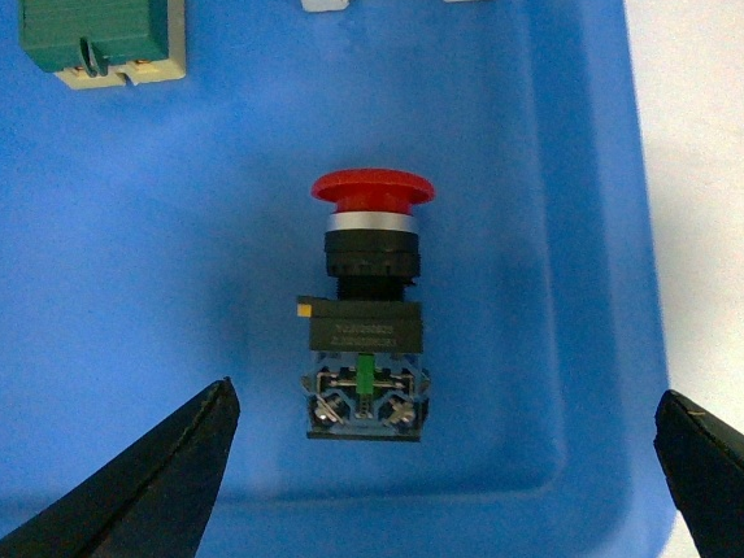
How far would my fingertips travel in a straight line to get to the glossy blue tray @ (548, 152)? 10.9 cm
How far off is the red-capped button @ (368, 314) from the hand's fingertips? 4.8 cm
